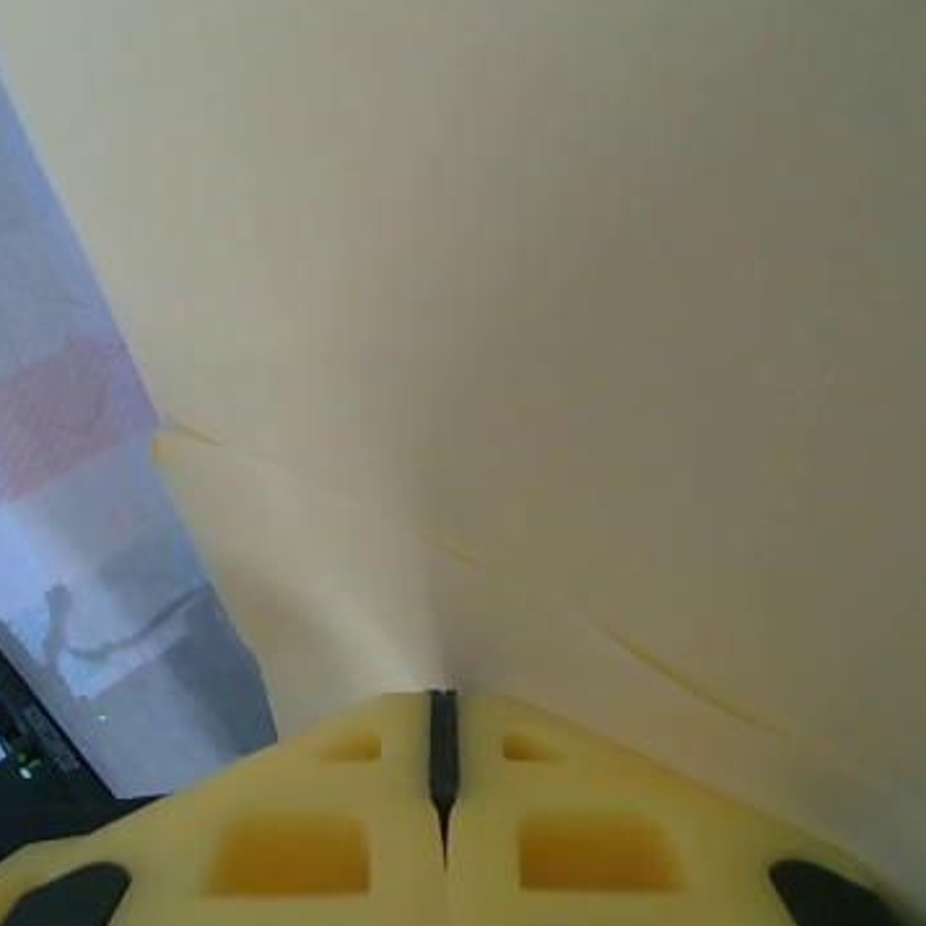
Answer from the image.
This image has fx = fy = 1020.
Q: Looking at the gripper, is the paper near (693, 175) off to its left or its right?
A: right
